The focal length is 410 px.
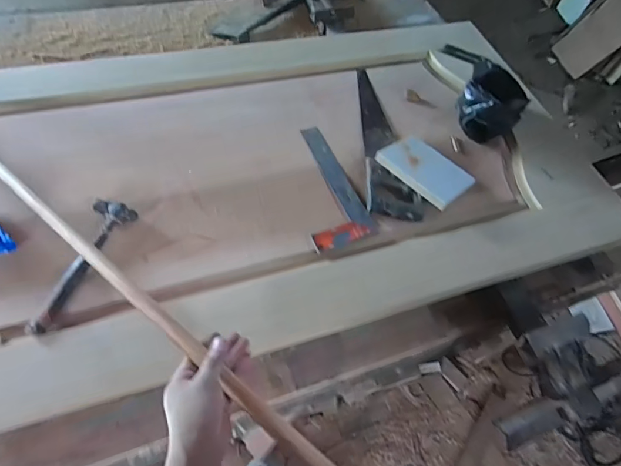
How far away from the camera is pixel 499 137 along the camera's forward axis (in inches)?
36.55

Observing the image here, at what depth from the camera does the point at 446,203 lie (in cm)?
76.5

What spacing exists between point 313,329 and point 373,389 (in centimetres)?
79.6

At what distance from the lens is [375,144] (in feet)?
2.923

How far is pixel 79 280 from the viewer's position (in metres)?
0.692

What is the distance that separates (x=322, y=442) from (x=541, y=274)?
929 mm

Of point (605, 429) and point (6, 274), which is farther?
point (605, 429)

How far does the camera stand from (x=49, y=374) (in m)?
0.646

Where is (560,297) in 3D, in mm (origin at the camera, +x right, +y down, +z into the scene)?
(501, 129, 785)

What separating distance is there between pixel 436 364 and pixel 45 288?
1.255m

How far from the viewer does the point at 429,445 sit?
1378mm

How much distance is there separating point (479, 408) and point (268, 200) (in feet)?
3.835

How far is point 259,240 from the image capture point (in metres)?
0.770

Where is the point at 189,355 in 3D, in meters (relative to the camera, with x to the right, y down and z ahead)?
(-0.157, 0.160, 0.555)

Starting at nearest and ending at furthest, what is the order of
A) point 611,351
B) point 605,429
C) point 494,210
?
point 494,210
point 605,429
point 611,351

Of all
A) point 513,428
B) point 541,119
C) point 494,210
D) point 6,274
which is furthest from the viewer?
point 541,119

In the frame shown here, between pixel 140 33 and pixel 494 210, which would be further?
pixel 140 33

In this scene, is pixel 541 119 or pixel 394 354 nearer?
pixel 394 354

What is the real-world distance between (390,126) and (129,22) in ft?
2.931

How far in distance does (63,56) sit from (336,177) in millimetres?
881

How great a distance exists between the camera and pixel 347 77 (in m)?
1.013

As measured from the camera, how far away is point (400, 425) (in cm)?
140.3

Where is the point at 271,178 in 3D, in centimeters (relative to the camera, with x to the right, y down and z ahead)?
(-7.8, -11.1, 84.3)
